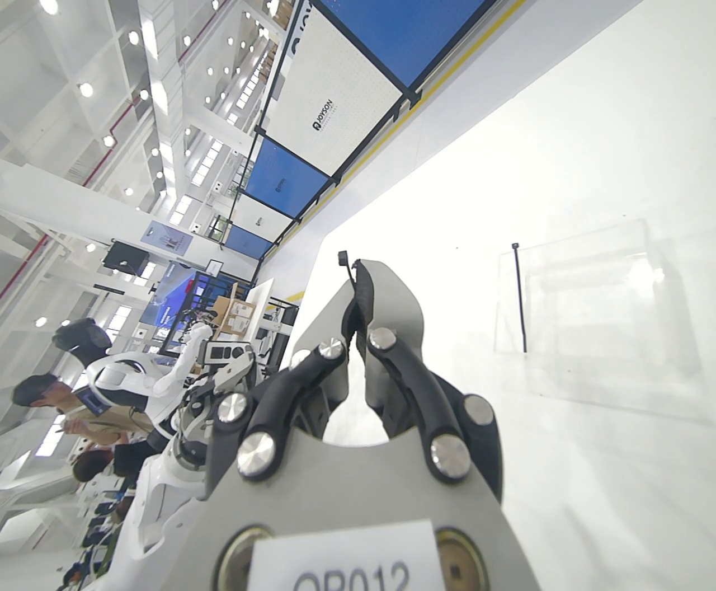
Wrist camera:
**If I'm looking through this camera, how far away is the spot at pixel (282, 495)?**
About 5.2 centimetres

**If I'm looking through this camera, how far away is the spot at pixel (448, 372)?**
About 27.8 centimetres

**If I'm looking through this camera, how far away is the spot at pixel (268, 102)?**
About 253.2 centimetres

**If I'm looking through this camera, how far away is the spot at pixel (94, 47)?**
About 379.5 centimetres

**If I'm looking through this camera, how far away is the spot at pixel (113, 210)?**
About 417.7 centimetres

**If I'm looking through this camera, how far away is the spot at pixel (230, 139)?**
About 550.6 centimetres

